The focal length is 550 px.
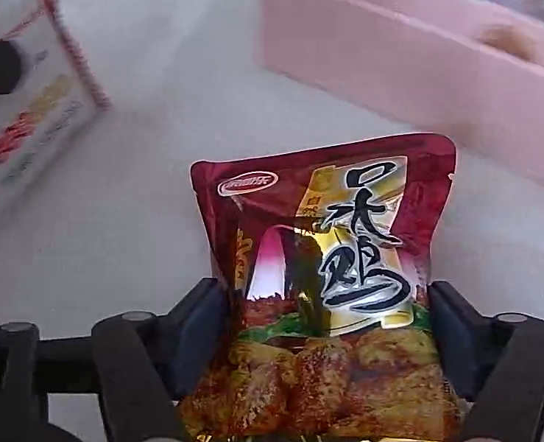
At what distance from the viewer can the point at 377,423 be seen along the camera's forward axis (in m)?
0.108

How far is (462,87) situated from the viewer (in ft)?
0.652

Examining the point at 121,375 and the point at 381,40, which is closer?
the point at 121,375

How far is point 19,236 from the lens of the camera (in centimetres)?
19.7

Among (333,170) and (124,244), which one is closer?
(333,170)

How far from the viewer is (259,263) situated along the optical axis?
0.137 meters

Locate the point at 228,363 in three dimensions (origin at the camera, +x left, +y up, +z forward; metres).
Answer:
(0.010, -0.033, 0.124)

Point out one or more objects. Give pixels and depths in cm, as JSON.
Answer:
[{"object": "pink box", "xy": [497, 76], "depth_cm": 18.6}, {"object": "red chicken snack pouch", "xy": [326, 276], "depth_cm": 13.2}]

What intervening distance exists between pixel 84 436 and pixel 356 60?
17.5 centimetres

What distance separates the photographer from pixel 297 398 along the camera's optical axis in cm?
11.5

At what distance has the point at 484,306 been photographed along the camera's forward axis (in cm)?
17.8

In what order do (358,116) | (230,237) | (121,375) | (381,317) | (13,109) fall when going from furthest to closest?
(358,116) → (13,109) → (230,237) → (381,317) → (121,375)

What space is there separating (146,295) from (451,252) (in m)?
0.108

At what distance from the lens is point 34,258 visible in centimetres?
19.1

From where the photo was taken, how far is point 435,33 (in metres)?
0.189

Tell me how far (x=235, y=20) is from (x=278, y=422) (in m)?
0.223

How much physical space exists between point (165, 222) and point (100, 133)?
5.9 cm

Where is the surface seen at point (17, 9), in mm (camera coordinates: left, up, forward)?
(91, 71, 167)
